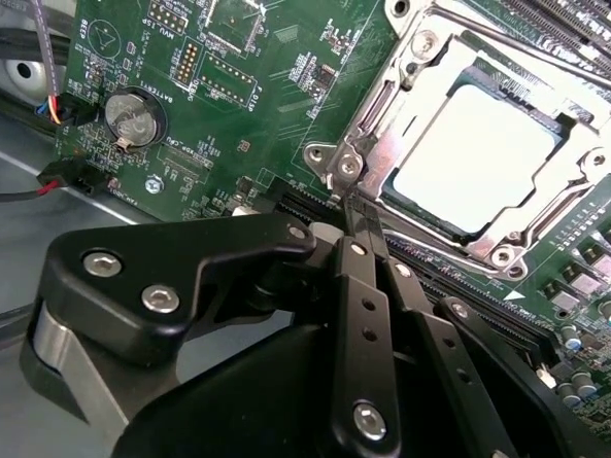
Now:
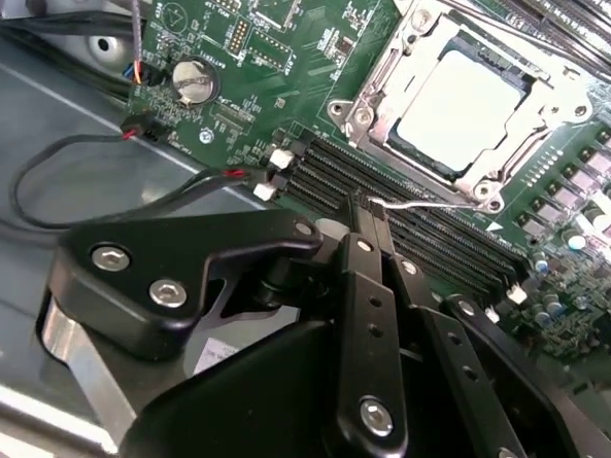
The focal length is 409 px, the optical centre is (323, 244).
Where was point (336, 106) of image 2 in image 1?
[315, 150]
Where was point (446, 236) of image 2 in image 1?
hidden
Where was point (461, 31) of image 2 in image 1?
[478, 59]
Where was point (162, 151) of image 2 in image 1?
[99, 203]
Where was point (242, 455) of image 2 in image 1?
on the gripper
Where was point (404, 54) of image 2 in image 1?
[402, 87]
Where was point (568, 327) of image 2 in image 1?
[601, 409]
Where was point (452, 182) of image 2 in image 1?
[463, 245]
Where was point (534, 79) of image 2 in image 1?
[573, 121]
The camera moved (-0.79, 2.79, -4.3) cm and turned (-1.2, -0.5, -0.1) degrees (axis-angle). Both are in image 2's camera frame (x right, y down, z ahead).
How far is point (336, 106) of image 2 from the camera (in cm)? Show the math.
Same point in image 1: (315, 150)
Lens distortion: small
With the camera's turn undone = (315, 150) rotated by (1.2, 0.5, 0.1) degrees = (319, 141)
Disparity in y = 141 - 106 = 35 px
Pixels from centre = 141 - 244 = -103 px
Depth = (focal length * move down - pixels from centre * move ahead) / disparity = (409 * 2.79 - (-103) * (-4.3)) / 35 = (1141.11 - 442.9) / 35 = 698.21 / 35 = 19.9 cm
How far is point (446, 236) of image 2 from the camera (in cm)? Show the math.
Same point in image 1: hidden, so can't triangulate
Depth ≈ 22.0 cm
